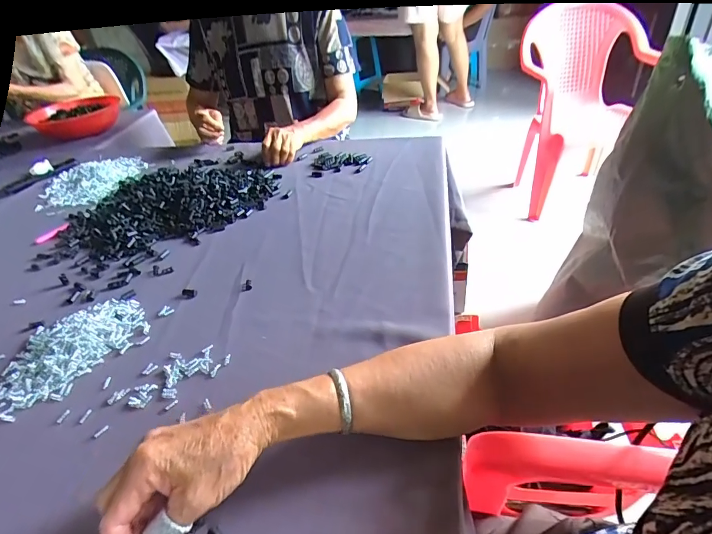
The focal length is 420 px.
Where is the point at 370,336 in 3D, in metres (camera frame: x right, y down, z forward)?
(0.016, 0.079, 0.470)

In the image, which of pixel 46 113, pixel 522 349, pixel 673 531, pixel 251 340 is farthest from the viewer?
pixel 46 113

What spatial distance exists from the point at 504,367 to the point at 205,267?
1.434 ft

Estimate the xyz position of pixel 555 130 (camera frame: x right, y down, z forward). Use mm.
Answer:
(691, -472, 1443)

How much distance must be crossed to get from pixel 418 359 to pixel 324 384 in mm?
84

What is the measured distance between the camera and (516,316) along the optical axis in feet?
3.827

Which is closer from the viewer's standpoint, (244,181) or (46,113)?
(244,181)

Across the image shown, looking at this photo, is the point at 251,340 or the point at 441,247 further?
the point at 441,247

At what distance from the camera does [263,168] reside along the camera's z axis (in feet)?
2.759

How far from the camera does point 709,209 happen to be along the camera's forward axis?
2.650ft

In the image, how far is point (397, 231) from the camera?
628 millimetres

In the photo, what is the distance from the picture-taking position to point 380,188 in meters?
0.748

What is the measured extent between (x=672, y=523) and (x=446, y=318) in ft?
0.923

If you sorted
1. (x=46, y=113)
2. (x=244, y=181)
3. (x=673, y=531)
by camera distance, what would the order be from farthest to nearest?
(x=46, y=113) → (x=244, y=181) → (x=673, y=531)

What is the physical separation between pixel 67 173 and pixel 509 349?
3.294 ft

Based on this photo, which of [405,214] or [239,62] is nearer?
[405,214]

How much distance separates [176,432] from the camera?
1.004 ft

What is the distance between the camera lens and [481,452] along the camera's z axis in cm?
39.4

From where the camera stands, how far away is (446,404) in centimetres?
34.5

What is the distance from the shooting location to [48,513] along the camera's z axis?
35.0cm

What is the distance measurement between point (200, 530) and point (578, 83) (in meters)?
1.876

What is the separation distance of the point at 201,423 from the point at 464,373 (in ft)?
0.692

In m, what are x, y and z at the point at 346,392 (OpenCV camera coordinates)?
(-0.008, 0.102, 0.337)
